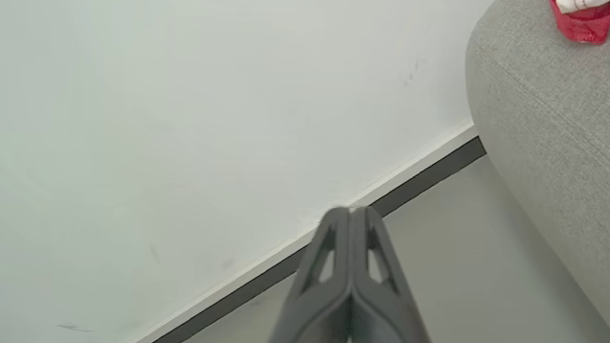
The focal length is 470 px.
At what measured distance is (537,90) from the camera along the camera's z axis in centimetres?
32.0

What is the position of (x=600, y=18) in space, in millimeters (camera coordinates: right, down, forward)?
(180, -94, 270)

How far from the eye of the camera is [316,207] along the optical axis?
85.5cm

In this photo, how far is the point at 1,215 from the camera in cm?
83.6

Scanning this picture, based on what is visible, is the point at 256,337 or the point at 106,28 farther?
the point at 256,337

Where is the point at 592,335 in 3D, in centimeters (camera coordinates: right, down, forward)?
(32.1, 18.4, 48.2)

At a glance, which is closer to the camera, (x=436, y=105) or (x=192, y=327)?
(x=436, y=105)

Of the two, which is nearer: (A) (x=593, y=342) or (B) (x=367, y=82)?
(A) (x=593, y=342)

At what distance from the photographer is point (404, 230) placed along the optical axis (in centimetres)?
80.4

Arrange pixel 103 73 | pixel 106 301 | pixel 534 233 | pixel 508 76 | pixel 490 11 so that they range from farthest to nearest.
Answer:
pixel 106 301 > pixel 103 73 > pixel 534 233 > pixel 490 11 > pixel 508 76

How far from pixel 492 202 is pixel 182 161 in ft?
1.661

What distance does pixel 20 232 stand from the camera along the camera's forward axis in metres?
0.857

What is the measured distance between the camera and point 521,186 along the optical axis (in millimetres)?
380

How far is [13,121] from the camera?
0.749 meters

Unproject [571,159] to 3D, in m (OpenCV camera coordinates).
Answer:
(0.166, -0.008, 0.277)

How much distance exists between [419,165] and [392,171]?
0.050m

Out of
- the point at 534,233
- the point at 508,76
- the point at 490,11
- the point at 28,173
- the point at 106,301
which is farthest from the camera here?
the point at 106,301

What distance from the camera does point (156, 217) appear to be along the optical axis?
33.46 inches

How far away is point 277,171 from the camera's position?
2.656 feet

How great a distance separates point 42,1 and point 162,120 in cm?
21.5

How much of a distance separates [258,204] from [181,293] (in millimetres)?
265

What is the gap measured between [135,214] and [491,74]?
66.0 centimetres

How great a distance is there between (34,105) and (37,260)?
0.312 m
